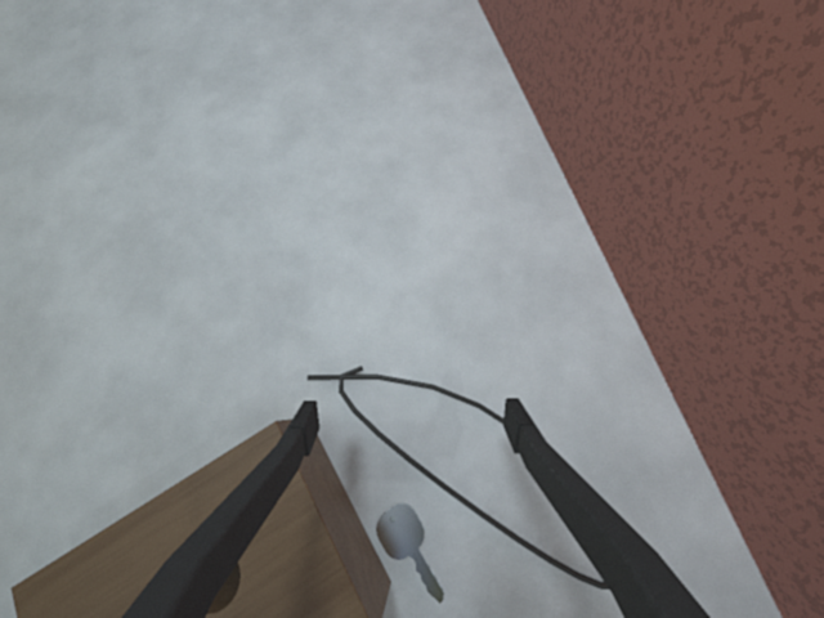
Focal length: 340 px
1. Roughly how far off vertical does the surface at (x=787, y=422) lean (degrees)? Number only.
0
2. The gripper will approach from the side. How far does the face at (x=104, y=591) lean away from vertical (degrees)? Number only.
90
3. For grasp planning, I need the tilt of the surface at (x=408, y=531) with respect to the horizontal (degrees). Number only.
0
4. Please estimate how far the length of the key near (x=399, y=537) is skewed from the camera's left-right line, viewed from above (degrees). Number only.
56
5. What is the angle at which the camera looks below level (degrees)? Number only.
74
